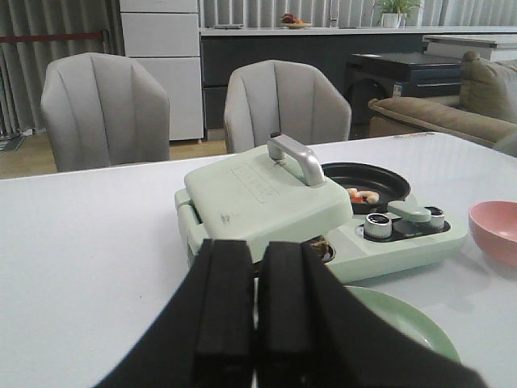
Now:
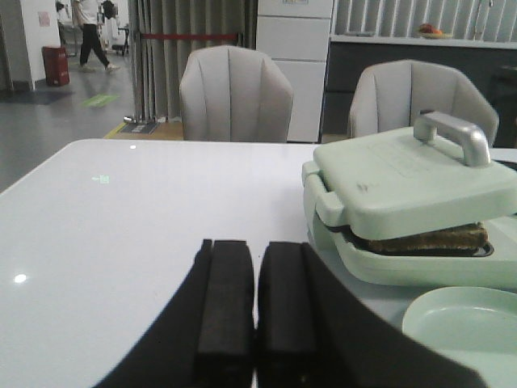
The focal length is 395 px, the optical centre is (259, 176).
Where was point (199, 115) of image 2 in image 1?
[68, 131]
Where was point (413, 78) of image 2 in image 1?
[277, 77]
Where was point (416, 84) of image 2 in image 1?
[280, 82]
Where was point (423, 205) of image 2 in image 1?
[274, 230]
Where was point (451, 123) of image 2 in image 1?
[293, 148]
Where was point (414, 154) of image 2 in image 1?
[269, 176]
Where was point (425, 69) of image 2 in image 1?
[286, 68]
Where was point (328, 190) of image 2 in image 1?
[199, 220]
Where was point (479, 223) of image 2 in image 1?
[320, 235]
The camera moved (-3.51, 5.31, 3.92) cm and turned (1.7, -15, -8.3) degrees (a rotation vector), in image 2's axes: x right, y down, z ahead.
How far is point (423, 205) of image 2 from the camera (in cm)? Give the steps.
In image 1: (274, 230)
Lens distortion: small
Without the rotation = (274, 230) rotated by (-1.7, 15, 8.3) degrees = (372, 254)
Disparity in x = 372 − 423 = -51 px
Pixels from centre = 372 − 259 = 113 px
Depth = (focal length × move right − pixels from centre × move ahead) / disparity = (395 × (-3.51) − 113 × 3.92) / (-51) = (-1386.45 − 442.96) / (-51) = -1829.41 / (-51) = 35.9 cm
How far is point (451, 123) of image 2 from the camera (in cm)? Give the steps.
In image 1: (293, 148)
Lens distortion: small
Without the rotation = (293, 148) rotated by (-1.7, 15, 8.3) degrees = (405, 172)
Disparity in y = 172 − 123 = 49 px
Pixels from centre = 172 − 176 = -4 px
Depth = (focal length × move down − pixels from centre × move ahead) / disparity = (395 × 5.31 − (-4) × 3.92) / 49 = (2097.45 − (-15.68)) / 49 = 2113.13 / 49 = 43.1 cm
